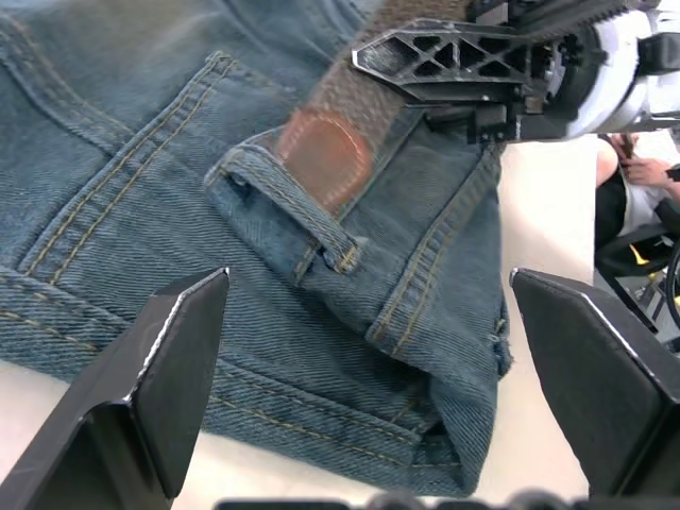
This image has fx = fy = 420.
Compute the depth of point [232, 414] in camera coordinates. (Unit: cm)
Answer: 12.6 cm
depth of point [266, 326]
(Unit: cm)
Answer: 13.9 cm
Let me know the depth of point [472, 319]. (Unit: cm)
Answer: 15.8 cm
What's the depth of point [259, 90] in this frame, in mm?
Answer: 198 mm
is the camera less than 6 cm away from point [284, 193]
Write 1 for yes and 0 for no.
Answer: 0
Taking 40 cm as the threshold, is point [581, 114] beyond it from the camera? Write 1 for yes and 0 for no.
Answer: 0
